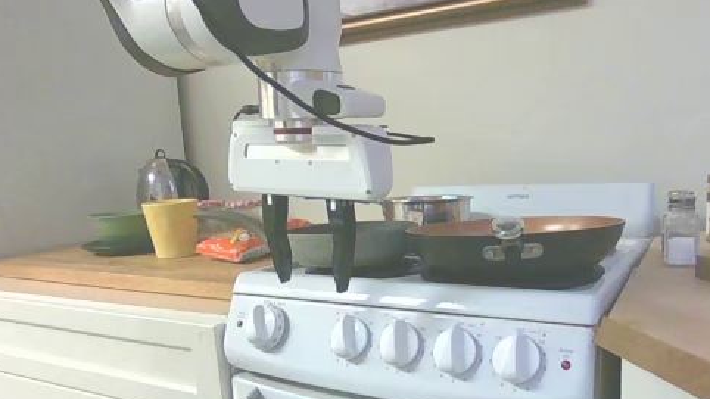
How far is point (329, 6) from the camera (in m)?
0.56
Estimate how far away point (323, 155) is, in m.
0.58
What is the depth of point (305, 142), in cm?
59.2
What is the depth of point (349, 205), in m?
0.59
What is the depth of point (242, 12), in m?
0.48
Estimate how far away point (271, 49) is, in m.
0.51
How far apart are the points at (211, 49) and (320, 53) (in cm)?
10.9
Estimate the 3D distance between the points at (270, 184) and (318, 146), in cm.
7.8
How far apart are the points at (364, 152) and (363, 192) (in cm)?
3.9
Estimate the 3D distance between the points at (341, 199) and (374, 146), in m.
0.07
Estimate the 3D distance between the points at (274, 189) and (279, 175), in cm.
1.7
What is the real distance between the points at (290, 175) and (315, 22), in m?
0.15
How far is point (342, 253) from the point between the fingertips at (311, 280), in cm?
6.0
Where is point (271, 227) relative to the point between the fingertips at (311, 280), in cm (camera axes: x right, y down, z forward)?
-4.4, -5.8, 0.3
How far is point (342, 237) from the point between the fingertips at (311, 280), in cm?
7.5
